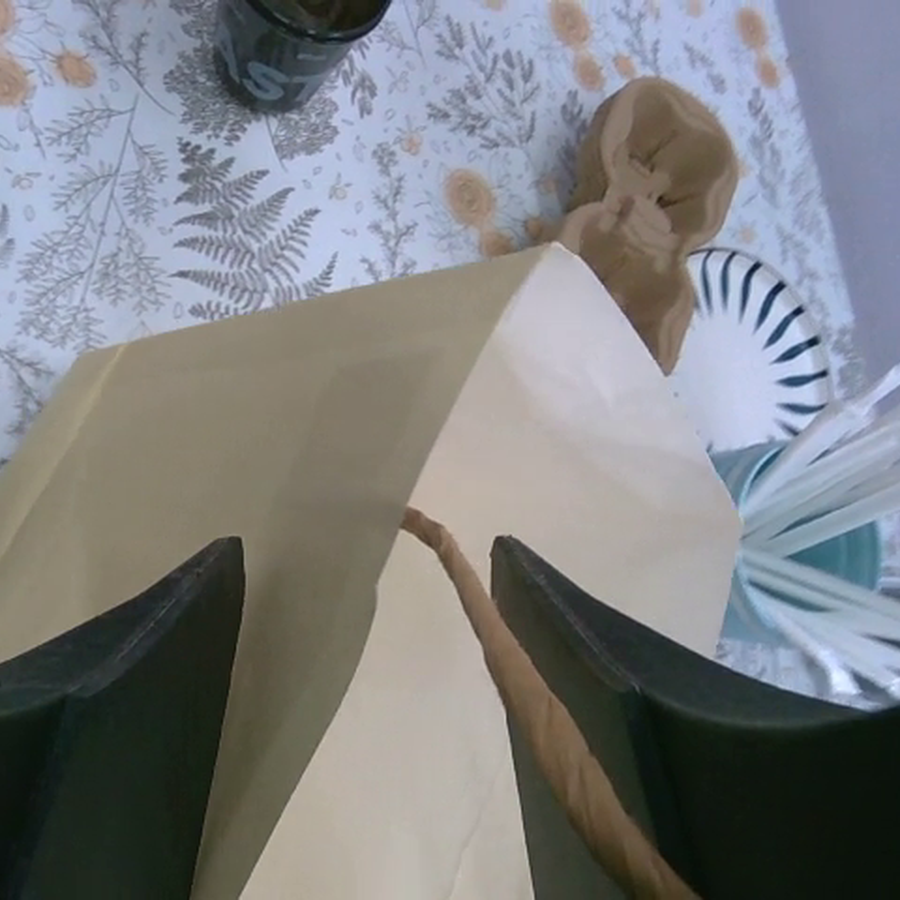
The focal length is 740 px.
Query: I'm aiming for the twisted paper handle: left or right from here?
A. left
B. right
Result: B.
